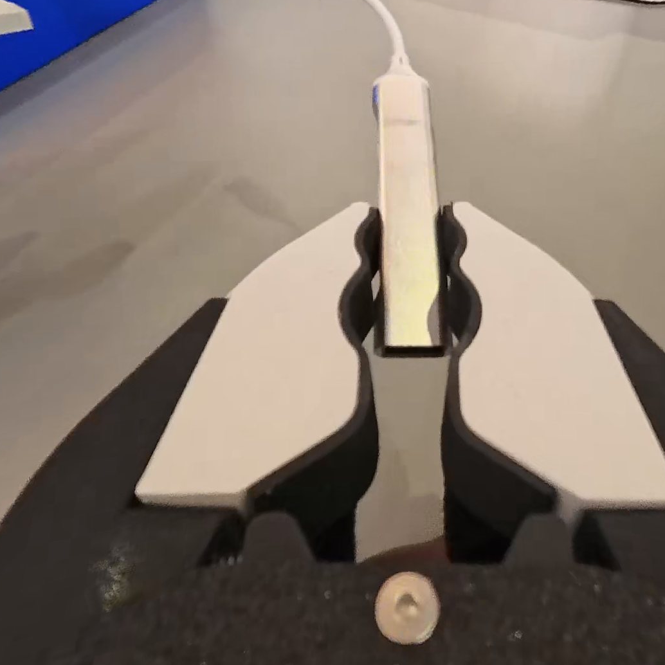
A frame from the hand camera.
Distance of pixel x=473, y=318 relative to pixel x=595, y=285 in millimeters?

I get 151 millimetres.

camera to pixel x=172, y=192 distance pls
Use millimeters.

Close to 278 millimetres.

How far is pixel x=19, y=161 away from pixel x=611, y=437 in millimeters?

Approximately 338 millimetres.

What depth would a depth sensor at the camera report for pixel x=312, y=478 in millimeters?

Somewhere near 72 millimetres.

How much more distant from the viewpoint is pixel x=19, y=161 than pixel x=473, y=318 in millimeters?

My estimate is 220 millimetres.

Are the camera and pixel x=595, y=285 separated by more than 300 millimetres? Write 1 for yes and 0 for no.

0

